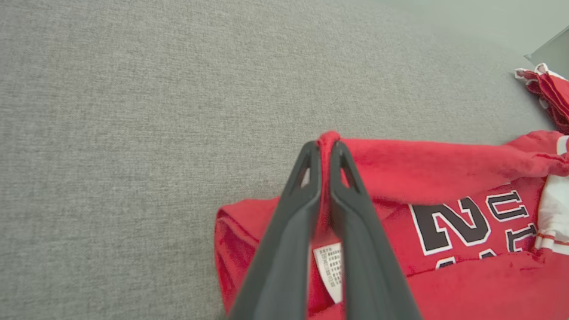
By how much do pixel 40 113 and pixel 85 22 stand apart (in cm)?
7.3

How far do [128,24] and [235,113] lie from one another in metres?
0.097

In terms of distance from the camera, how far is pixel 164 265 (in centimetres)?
15.2

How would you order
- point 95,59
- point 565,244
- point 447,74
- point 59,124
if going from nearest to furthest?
point 59,124, point 95,59, point 565,244, point 447,74

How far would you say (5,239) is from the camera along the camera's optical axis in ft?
0.443

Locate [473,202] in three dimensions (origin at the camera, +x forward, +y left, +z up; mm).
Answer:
(248, -171, -39)

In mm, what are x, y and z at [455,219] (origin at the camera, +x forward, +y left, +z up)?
(232, -143, -50)

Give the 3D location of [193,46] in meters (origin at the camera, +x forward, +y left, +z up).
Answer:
(0.213, 0.066, 0.084)

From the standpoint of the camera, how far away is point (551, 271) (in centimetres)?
24.0

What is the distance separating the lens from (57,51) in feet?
0.580

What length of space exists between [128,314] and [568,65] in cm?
325.8

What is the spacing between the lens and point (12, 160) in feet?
0.482

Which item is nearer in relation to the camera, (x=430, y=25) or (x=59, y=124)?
(x=59, y=124)

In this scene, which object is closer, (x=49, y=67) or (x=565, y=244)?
(x=49, y=67)

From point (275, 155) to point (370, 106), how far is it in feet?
0.355

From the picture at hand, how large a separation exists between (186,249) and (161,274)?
0.051ft

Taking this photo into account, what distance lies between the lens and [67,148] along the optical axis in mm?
157

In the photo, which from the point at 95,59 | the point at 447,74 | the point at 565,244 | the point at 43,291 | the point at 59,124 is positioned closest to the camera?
the point at 43,291

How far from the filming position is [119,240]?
14.9cm

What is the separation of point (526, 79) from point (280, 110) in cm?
45.9

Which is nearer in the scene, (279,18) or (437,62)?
(279,18)

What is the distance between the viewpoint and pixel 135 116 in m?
0.176

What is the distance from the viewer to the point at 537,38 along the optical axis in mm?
898
